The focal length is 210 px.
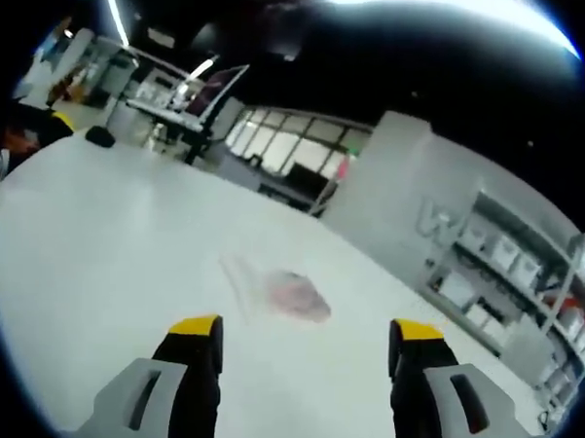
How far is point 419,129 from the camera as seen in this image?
233.0 centimetres

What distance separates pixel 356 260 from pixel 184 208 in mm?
623

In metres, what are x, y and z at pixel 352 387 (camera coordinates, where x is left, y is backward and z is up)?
(-0.057, -0.144, -0.165)

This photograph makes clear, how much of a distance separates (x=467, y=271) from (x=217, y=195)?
2.654 meters

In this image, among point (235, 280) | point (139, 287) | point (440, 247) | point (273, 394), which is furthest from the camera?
point (440, 247)

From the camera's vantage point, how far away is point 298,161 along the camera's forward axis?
14.052ft

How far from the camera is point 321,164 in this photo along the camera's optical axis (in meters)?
3.947

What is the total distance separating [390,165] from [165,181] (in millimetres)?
2749

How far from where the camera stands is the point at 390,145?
2543mm

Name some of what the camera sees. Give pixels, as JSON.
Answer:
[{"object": "small clear resealable bag", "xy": [286, 296]}, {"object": "white table", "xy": [103, 246]}]

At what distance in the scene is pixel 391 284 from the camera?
26.62 inches

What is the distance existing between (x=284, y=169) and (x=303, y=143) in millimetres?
712

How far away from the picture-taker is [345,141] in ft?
12.309

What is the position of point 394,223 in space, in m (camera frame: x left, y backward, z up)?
(-1.299, -2.401, -0.049)

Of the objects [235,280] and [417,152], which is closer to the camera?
[235,280]

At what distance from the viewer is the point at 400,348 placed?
7.3cm

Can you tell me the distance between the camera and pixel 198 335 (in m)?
0.076

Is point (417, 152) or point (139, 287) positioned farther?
point (417, 152)
